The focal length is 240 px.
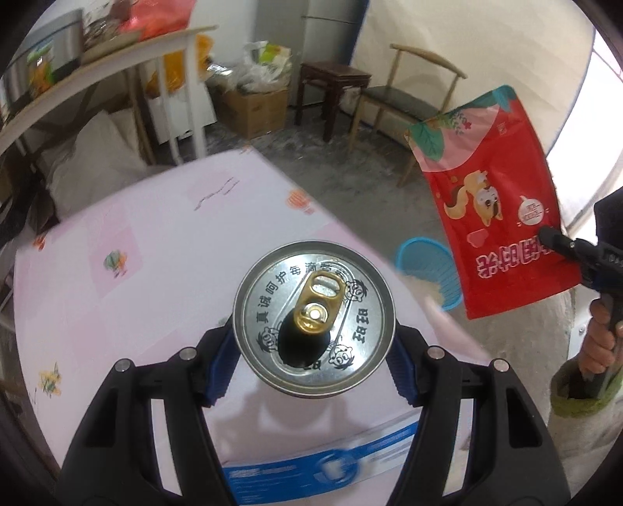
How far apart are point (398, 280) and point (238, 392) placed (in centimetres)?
24.0

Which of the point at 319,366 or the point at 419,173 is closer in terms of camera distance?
the point at 319,366

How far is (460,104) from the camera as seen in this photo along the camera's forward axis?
3.270 feet

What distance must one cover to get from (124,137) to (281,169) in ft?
2.705

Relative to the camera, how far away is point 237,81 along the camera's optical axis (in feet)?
3.597

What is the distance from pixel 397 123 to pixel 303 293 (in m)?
1.644

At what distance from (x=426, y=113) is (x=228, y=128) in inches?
45.66

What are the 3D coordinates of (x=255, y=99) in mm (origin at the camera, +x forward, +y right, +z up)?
(1080, -309, 801)

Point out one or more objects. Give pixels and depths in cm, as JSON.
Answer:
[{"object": "can lid", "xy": [314, 317], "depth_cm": 8.1}]

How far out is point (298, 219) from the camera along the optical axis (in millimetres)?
342

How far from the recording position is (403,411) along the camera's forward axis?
0.669 ft

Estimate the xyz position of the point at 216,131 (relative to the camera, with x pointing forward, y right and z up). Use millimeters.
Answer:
(1288, -602, 729)

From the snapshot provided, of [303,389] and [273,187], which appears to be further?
[273,187]

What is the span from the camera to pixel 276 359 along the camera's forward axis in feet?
0.260

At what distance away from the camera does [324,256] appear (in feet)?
0.317

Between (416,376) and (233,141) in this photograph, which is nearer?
(416,376)

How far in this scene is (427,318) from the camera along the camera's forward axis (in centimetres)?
27.7

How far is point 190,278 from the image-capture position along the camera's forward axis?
26.8 cm
